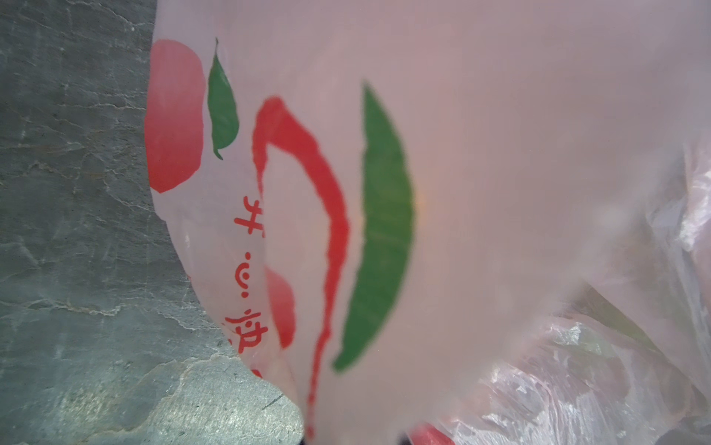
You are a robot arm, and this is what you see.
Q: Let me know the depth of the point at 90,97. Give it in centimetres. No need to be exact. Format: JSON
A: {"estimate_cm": 14}
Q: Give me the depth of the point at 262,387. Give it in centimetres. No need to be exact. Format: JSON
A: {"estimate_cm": 17}
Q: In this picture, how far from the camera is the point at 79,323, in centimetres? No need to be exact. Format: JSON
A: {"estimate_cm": 13}
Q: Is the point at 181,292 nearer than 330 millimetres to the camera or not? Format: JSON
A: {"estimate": true}
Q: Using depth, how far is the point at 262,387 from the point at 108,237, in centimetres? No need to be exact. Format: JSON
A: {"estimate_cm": 13}
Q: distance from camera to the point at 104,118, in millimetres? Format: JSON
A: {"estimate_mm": 146}
